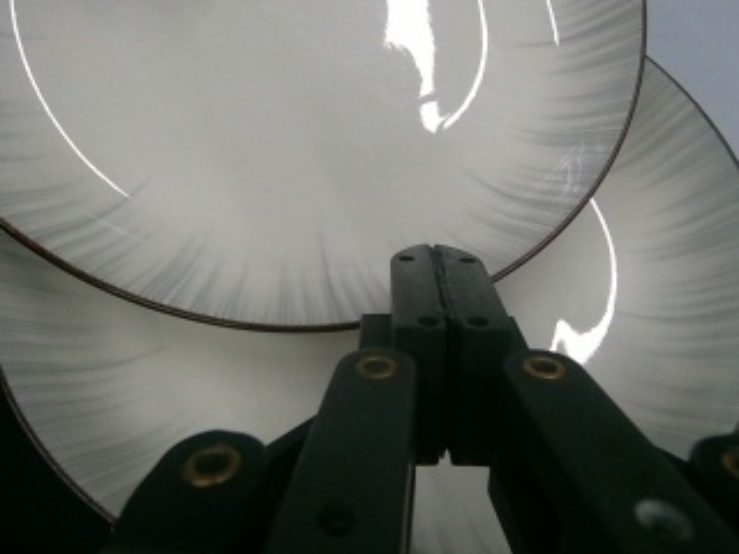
<question>whats closer to the camera the spot at pixel (158, 211) or the spot at pixel (456, 372)
Format: JSON</question>
<answer>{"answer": "spot at pixel (456, 372)"}</answer>
<question>whats closer to the camera the spot at pixel (516, 425) or the spot at pixel (315, 26)
Format: JSON</question>
<answer>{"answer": "spot at pixel (516, 425)"}</answer>
<question>whats closer to the camera the spot at pixel (583, 425) or the spot at pixel (451, 292)
Format: JSON</question>
<answer>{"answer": "spot at pixel (583, 425)"}</answer>
<question>Say the depth of the spot at pixel (331, 414). [m] Format: JSON</question>
<answer>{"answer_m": 0.063}</answer>
